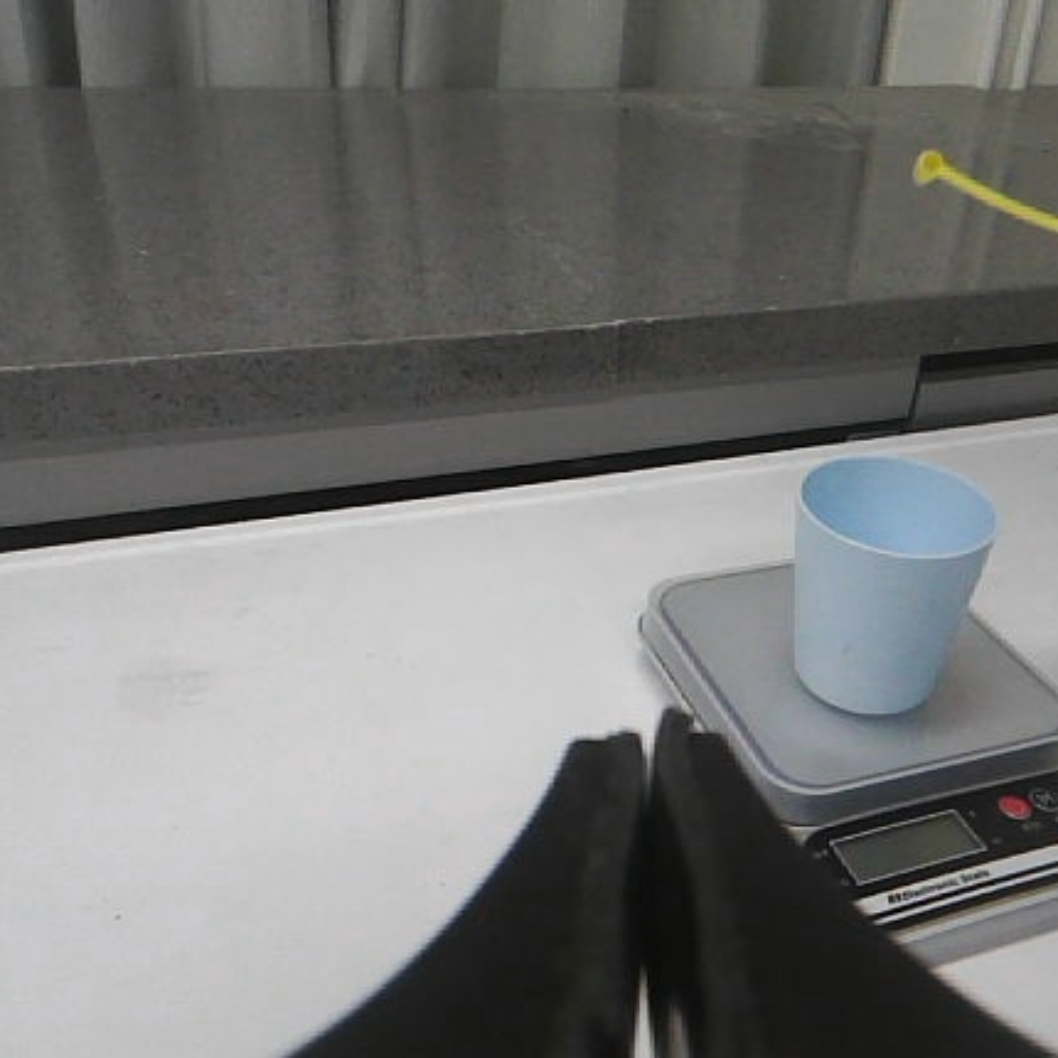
1. is the cup narrow enough for a gripper opening of 5 cm? (Y/N)
N
2. For the cup to reach the scale at pixel (x=973, y=825), which vertical direction in the image does it need to move?
down
3. Tell me which way the cup should move sideways to be centred in the frame.
left
4. In which direction, left or right, would the scale at pixel (x=973, y=825) need to slide to be horizontally centred in this wrist-camera image?
left
